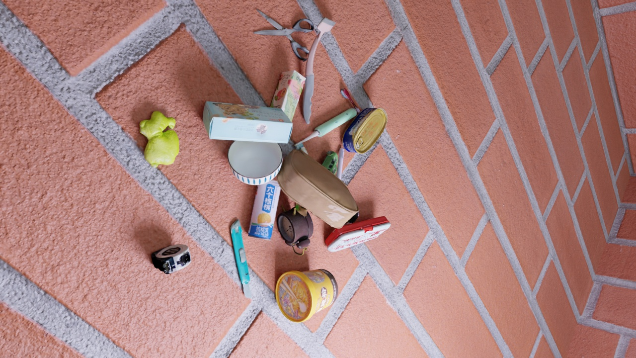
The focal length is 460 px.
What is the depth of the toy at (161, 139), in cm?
87.5
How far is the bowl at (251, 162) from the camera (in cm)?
98.7
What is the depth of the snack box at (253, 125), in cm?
94.7
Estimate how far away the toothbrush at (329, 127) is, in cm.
115.9
